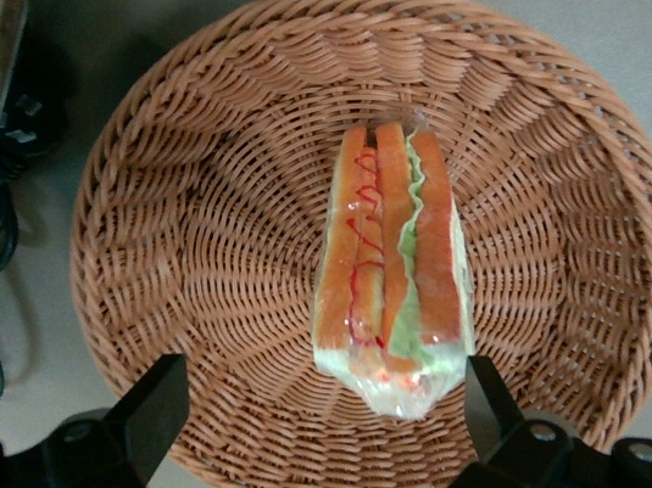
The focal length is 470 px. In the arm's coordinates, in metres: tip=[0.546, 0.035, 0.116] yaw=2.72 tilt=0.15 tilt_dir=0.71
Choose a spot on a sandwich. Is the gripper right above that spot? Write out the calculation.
Sandwich: pixel (393, 267)
Spot straight below the gripper: (330, 363)
Offset right in the image ~ 0.022 m
Offset up in the image ~ 0.033 m
Image right, in the arm's axes = (cos(yaw), sin(yaw)) = (cos(2.72), sin(2.72)) = (-0.912, 0.409)
Image up, in the arm's axes = (-sin(yaw), cos(yaw)) = (-0.409, -0.912)
Move = offset right * image right + offset up * image up = 0.022 * (-0.912, 0.409) + 0.033 * (-0.409, -0.912) = (-0.034, -0.021) m
Target = tip + move = (0.546, 0.035) + (-0.034, -0.021) = (0.512, 0.014) m
Length of the move = sqrt((-0.034)**2 + (-0.021)**2) = 0.040 m
Lined up (within 0.02 m)? 0.040 >= 0.02, so no
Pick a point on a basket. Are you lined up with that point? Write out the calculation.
Basket: pixel (156, 219)
Spot straight below the gripper: (330, 363)
Offset right in the image ~ -0.104 m
Offset up in the image ~ 0.022 m
Image right, in the arm's axes = (cos(yaw), sin(yaw)) = (cos(2.72), sin(2.72)) = (-0.912, 0.409)
Image up, in the arm's axes = (-sin(yaw), cos(yaw)) = (-0.409, -0.912)
Move = offset right * image right + offset up * image up = -0.104 * (-0.912, 0.409) + 0.022 * (-0.409, -0.912) = (0.086, -0.063) m
Target = tip + move = (0.546, 0.035) + (0.086, -0.063) = (0.632, -0.028) m
Length of the move = sqrt(0.086**2 + (-0.063)**2) = 0.107 m
Lined up (within 0.02 m)? 0.107 >= 0.02, so no
